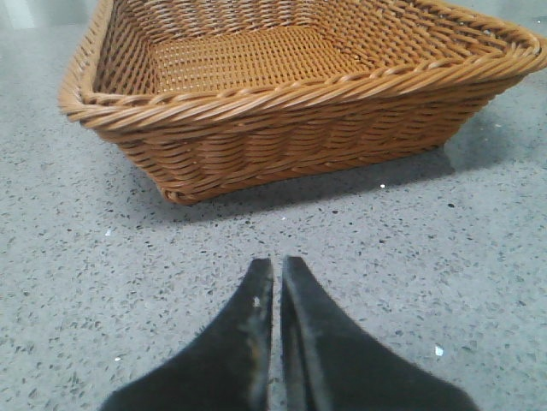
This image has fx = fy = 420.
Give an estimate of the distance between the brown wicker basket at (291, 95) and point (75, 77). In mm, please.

102mm

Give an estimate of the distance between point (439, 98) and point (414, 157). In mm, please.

59mm

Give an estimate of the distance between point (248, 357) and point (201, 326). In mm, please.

100mm

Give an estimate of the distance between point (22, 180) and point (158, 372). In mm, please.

233mm

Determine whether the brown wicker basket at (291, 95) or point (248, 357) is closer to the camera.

point (248, 357)

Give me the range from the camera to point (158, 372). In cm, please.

6.1cm

